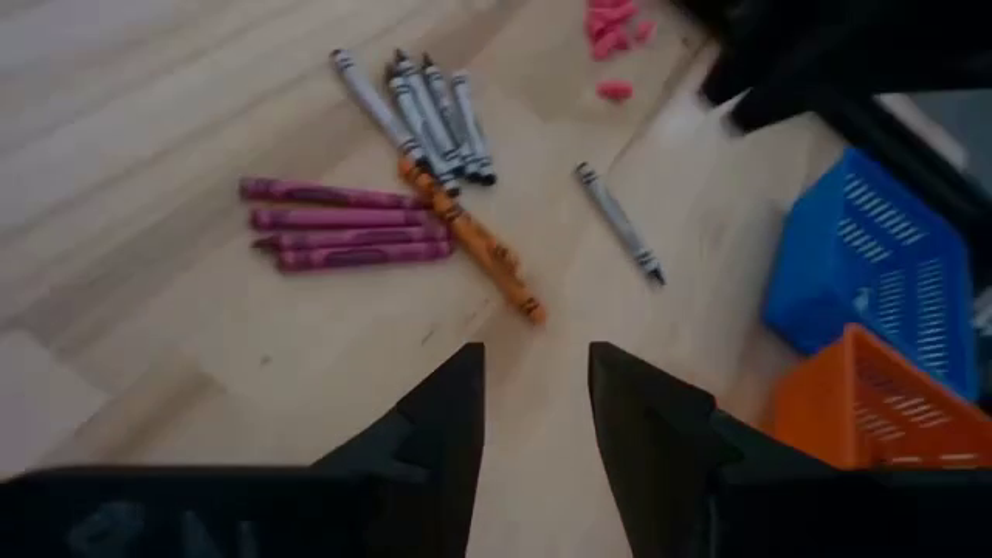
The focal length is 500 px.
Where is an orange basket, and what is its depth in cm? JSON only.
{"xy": [901, 427], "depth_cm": 29.9}
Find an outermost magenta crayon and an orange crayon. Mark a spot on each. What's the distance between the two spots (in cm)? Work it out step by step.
Outermost magenta crayon: pixel (270, 219), depth ≈ 22.1 cm
Orange crayon: pixel (476, 241), depth ≈ 25.5 cm
Difference across the image ≈ 9.0 cm
Depth difference = 25.5 − 22.1 = 3.4 cm
Straight-line distance = √(difference across the image² + depth difference²) = √(9.0² + 3.4²) = 9.6 cm
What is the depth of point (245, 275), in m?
0.21
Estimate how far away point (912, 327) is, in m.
0.34
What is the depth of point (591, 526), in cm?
22.6
